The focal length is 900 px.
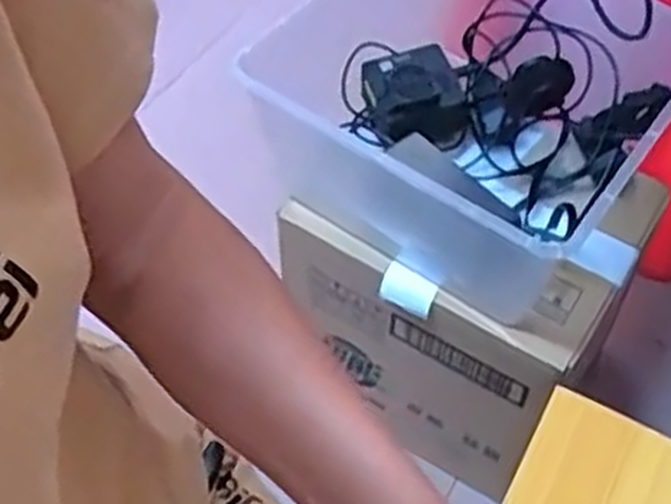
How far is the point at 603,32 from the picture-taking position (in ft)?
2.476

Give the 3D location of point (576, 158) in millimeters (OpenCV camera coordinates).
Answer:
(225, -87, 821)

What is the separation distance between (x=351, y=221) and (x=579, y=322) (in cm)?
20.7

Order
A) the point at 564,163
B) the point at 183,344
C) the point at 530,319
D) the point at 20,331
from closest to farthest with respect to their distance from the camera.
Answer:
1. the point at 20,331
2. the point at 183,344
3. the point at 530,319
4. the point at 564,163

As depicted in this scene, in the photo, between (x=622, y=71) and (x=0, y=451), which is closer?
(x=0, y=451)

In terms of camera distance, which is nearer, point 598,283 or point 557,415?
point 557,415

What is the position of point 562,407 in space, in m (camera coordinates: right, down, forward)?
(0.112, 0.077, 0.441)

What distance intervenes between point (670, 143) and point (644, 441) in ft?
1.979

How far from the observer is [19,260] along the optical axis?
0.263 metres

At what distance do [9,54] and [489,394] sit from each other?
59.2 centimetres

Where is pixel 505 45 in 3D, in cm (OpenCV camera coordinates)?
(15.9, -19.2, 82.2)

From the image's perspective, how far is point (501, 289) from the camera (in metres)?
0.736

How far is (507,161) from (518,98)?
0.223 feet

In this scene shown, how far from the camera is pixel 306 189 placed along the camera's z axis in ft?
2.558

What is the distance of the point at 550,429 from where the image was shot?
1.463 feet

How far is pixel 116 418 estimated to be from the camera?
1.381 feet

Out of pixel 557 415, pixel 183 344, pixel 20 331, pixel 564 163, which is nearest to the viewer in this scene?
pixel 20 331

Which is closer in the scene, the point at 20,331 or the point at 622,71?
the point at 20,331

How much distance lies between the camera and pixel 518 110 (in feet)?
2.744

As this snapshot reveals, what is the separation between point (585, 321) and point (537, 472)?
289 millimetres

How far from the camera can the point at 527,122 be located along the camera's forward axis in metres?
0.840

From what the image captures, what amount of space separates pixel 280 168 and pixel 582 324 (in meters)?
0.290

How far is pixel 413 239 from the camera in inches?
29.93
